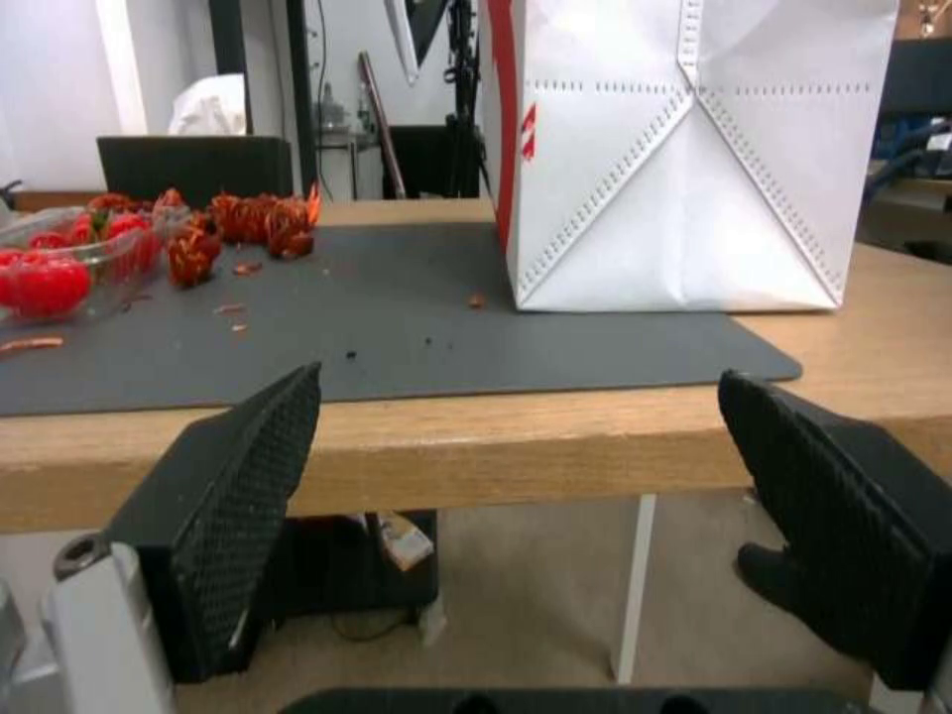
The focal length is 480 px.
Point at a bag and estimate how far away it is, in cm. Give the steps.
Location: (693, 150)
Edges: (516, 156), (869, 156)
Span in the image = 869 − 516 = 353 px
Actual span ≈ 20.0 cm
Distance from the camera = focal length × actual span / span in the image = 480 × 20.0 / 353 = 27.2 cm
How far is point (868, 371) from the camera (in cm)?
21.3
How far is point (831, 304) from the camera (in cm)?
27.9
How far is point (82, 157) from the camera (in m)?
0.71
